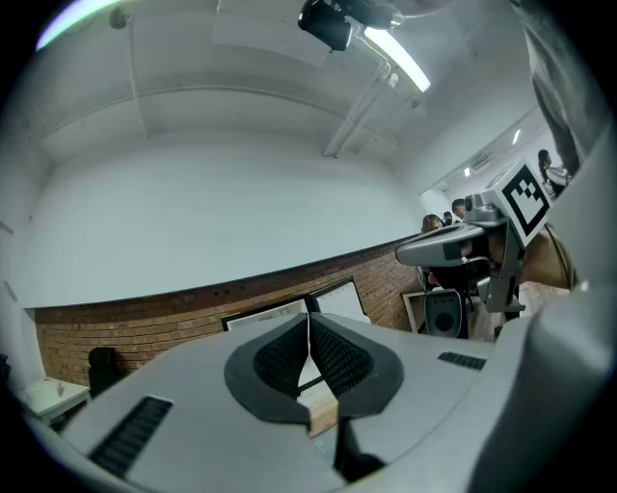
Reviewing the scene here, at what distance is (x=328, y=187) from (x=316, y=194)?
0.219m

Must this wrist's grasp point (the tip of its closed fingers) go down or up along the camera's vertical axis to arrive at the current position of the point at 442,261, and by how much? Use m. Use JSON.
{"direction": "up", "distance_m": 0.036}

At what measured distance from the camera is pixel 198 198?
89.6 cm

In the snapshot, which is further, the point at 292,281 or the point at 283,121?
the point at 283,121

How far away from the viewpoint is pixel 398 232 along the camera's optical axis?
1.886 metres

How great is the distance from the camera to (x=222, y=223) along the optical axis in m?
0.927

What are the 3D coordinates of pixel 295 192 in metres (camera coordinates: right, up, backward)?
(-0.122, 0.499, -1.310)

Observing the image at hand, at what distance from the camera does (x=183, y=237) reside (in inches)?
30.73

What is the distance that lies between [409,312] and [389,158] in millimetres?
2937

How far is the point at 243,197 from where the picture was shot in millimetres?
1061

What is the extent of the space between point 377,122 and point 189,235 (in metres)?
2.805

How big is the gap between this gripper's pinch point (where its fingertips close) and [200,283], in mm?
942

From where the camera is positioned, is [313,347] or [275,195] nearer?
[313,347]

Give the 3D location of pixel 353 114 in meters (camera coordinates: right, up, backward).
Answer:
(0.547, 1.615, -1.386)

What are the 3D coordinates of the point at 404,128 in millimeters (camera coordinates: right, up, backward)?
(1824, 2235, -2030)

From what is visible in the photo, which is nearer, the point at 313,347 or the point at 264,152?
the point at 313,347

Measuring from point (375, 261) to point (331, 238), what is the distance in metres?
0.740

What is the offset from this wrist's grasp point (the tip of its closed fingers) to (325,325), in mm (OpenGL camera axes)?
(3, 0, 21)

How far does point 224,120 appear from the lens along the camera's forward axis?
1.158m

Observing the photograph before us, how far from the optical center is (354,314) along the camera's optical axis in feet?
2.667

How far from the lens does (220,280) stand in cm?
81.1

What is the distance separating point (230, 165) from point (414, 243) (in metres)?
1.437

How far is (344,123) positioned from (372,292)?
2.074 metres

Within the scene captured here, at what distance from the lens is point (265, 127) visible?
1430 millimetres

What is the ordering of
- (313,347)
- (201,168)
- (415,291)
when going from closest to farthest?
(313,347)
(201,168)
(415,291)

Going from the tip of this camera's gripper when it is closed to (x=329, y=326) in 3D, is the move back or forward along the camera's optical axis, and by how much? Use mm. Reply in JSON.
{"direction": "back", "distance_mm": 23}

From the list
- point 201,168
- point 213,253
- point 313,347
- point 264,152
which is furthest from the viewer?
point 264,152
